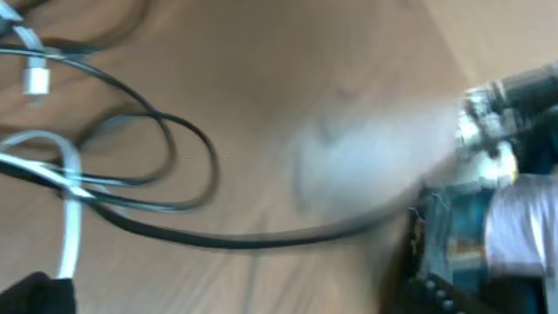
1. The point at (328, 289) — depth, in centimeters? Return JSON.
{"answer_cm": 45.5}
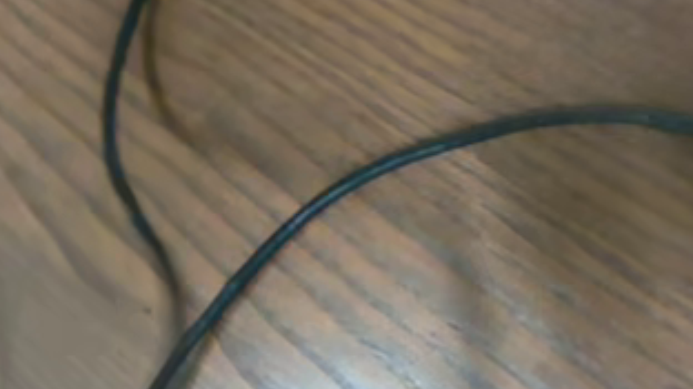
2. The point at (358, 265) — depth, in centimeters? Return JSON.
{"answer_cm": 21.4}
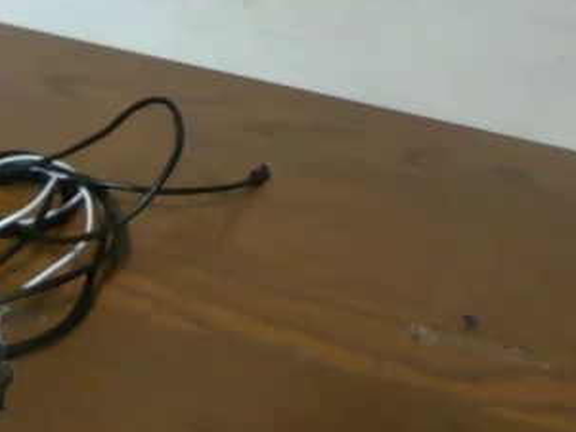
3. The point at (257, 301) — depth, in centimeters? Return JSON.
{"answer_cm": 36.0}
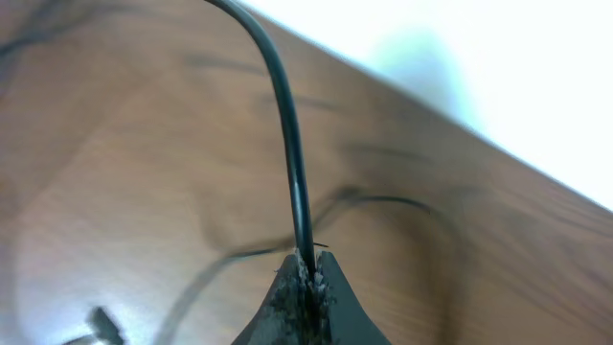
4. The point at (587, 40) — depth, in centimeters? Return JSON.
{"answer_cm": 23.6}
